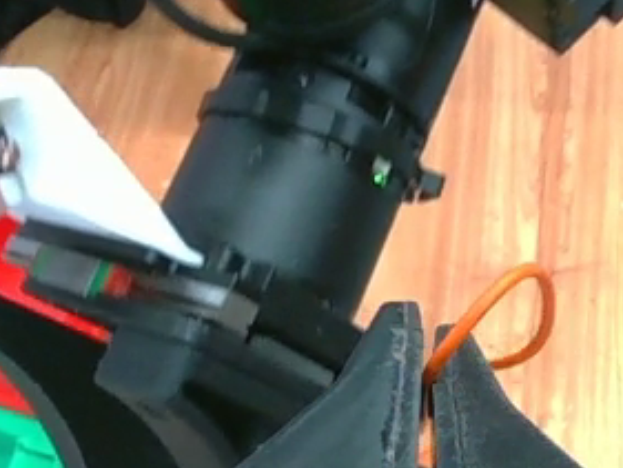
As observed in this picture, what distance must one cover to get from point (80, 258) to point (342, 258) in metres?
0.059

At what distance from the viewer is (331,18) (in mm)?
212

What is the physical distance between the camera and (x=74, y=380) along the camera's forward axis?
0.243 metres

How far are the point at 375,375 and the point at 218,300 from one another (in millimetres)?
81

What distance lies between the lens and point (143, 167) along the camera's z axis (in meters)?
0.618

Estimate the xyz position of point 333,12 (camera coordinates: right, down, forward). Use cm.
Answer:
(0.5, -4.9, 21.0)

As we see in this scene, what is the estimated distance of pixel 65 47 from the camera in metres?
0.670

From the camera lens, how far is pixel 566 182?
0.565 metres

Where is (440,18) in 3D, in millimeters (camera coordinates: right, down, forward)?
(33, -55, 243)

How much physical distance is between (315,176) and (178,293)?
48mm

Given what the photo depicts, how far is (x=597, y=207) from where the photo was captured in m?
0.555

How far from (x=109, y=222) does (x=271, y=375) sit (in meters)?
0.044

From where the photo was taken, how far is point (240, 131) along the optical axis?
23.2 centimetres

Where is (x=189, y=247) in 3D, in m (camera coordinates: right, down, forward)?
(-0.024, 0.003, 0.203)

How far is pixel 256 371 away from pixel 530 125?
0.430m

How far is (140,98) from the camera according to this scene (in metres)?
0.641

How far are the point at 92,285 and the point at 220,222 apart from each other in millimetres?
34

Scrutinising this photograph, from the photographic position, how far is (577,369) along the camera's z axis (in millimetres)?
514
